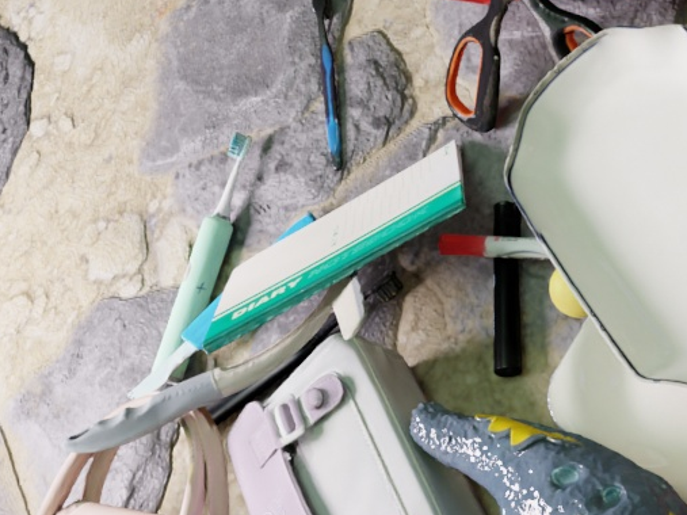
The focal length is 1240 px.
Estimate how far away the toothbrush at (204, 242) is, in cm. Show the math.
Edge pixels: (242, 134), (158, 371)
Actual size across the line of sight ~ 21.2 cm
Apparent size = sqrt((242 - 158)**2 + (371 - 134)**2) = 251 px
Depth = focal length * actual size / apparent size = 1240 * 21.2 / 251 = 104.7 cm
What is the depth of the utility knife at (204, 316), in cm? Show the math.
Edge pixels: (301, 216), (141, 397)
Actual size across the line of sight ~ 19.4 cm
Apparent size = sqrt((301 - 141)**2 + (397 - 216)**2) = 242 px
Depth = focal length * actual size / apparent size = 1240 * 19.4 / 242 = 99.4 cm
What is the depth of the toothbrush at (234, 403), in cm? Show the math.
Edge pixels: (209, 411), (398, 272)
Actual size across the line of sight ~ 18.2 cm
Apparent size = sqrt((398 - 209)**2 + (411 - 272)**2) = 235 px
Depth = focal length * actual size / apparent size = 1240 * 18.2 / 235 = 96.0 cm
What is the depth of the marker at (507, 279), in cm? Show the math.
Edge pixels: (507, 201), (507, 378)
Actual size across the line of sight ~ 12.6 cm
Apparent size = 378 - 201 = 177 px
Depth = focal length * actual size / apparent size = 1240 * 12.6 / 177 = 88.3 cm
